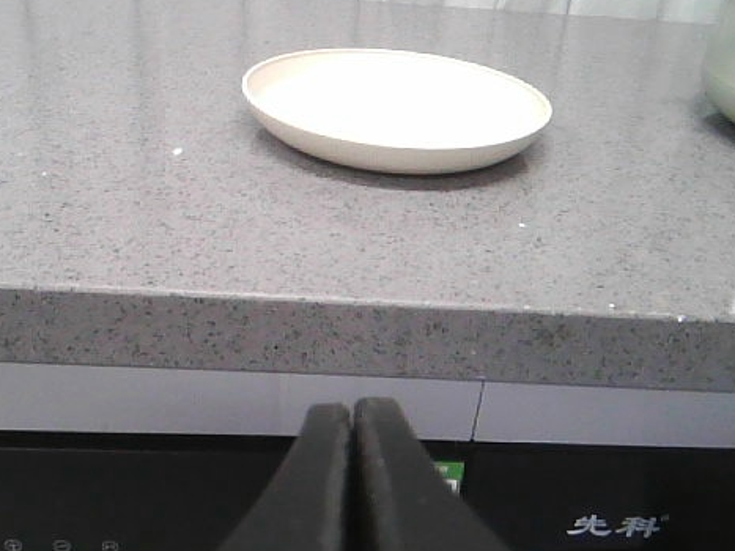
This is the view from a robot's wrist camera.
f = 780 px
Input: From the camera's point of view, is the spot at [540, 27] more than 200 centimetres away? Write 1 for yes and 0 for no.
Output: 0
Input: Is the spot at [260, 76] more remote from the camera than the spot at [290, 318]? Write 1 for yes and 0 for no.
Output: 1
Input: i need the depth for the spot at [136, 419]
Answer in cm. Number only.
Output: 36.4
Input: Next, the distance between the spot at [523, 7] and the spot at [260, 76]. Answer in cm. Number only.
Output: 48.6
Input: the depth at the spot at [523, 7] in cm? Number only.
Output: 89.5
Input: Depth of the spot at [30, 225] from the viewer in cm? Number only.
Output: 36.1
